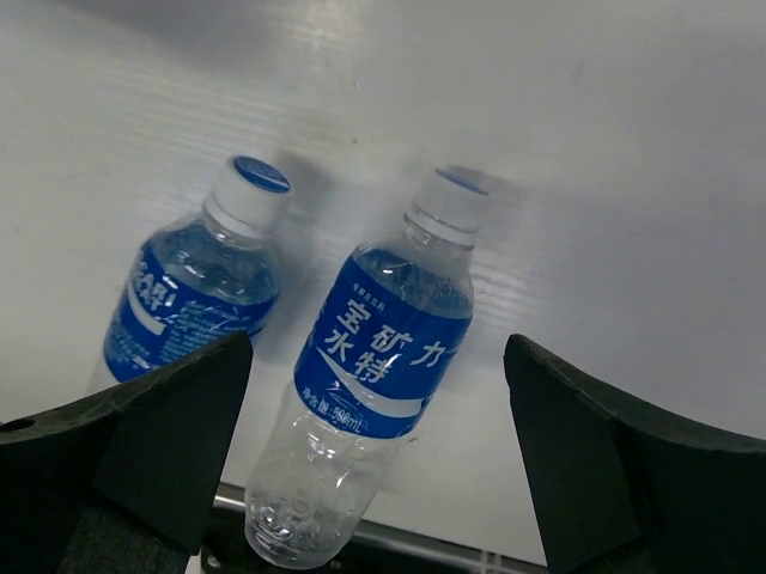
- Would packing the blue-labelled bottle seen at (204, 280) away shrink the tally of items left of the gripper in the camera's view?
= yes
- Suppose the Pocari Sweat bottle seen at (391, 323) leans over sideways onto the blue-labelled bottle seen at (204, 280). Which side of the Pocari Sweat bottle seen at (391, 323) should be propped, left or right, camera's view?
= left
